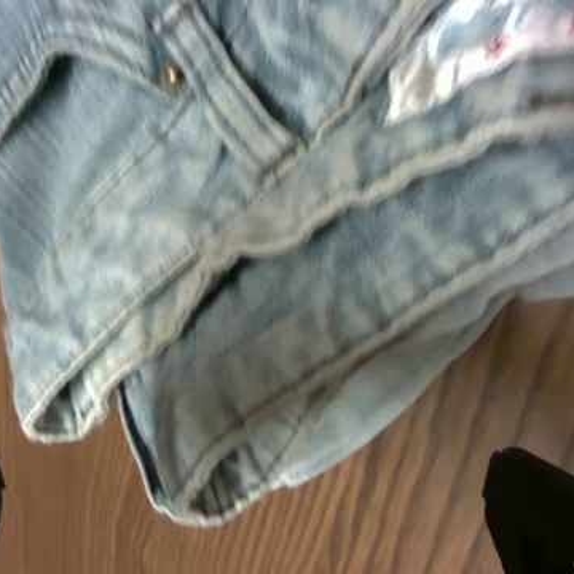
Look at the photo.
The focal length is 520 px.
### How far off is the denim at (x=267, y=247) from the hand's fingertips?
0.046 meters.

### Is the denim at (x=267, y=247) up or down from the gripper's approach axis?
Up.

